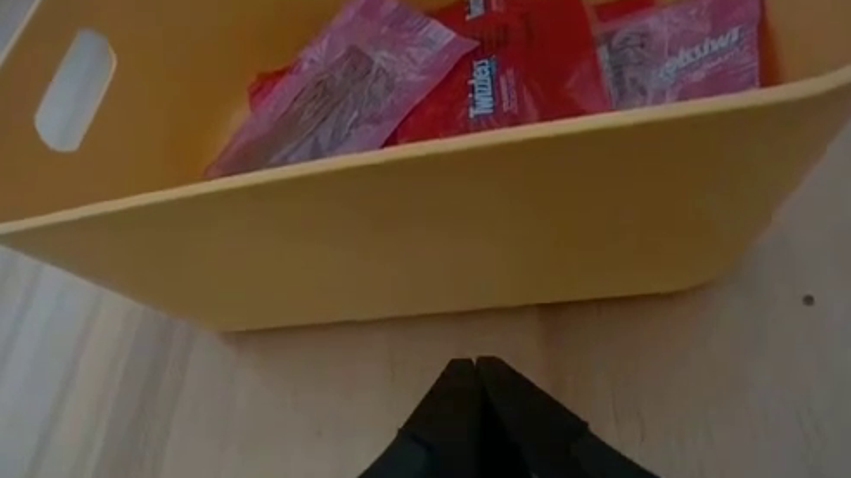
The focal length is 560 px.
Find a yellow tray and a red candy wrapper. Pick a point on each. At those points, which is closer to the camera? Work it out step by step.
Yellow tray: pixel (606, 205), depth ≈ 10.0 cm
Red candy wrapper: pixel (678, 51), depth ≈ 15.1 cm
Depths: 10.0 < 15.1
Answer: yellow tray
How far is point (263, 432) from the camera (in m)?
0.16
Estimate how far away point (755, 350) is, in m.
0.14
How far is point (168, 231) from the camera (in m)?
0.11
